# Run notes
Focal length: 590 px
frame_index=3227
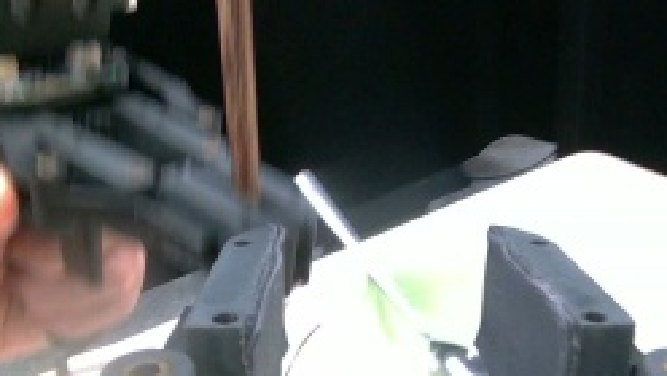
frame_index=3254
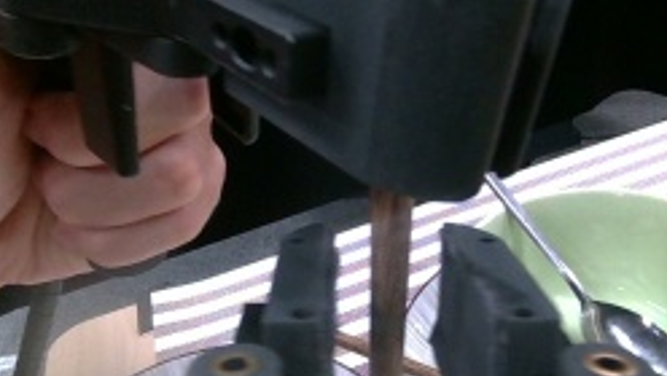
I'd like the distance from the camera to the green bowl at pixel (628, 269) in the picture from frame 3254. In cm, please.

approximately 28.1 centimetres

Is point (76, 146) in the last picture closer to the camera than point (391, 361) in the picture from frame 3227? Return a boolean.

true

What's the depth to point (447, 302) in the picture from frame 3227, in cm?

approximately 36.0 centimetres

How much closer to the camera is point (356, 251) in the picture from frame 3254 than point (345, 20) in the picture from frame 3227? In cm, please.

96.9 centimetres

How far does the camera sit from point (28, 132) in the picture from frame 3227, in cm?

approximately 16.0 centimetres

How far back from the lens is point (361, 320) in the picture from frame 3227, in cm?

approximately 35.3 centimetres

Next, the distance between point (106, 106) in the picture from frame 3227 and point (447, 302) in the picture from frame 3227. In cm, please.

approximately 24.3 centimetres

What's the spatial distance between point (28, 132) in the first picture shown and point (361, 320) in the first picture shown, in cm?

approximately 23.8 centimetres

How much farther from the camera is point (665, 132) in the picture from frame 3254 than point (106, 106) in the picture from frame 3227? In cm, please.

27.2 centimetres

